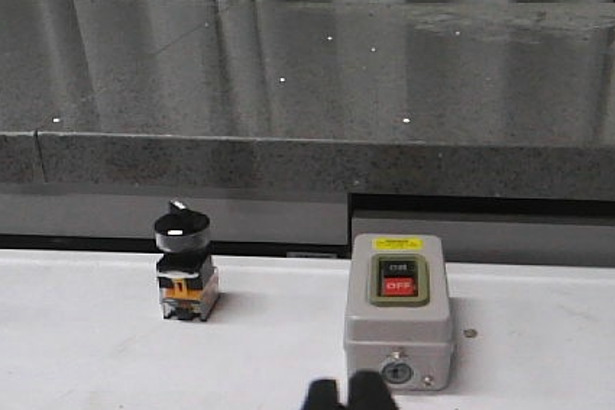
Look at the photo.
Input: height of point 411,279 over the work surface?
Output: It's 5.3 centimetres up.
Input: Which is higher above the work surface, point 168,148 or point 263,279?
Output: Point 168,148 is higher.
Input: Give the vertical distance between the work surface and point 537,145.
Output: Its height is 9.5 centimetres.
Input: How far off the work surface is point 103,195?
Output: Its height is 4.7 centimetres.
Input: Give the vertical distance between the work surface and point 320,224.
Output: It's 2.4 centimetres up.
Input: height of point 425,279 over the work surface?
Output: Its height is 5.3 centimetres.
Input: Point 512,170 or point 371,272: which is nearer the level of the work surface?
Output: Point 371,272 is lower.
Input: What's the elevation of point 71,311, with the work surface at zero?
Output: Its height is 0.0 centimetres.
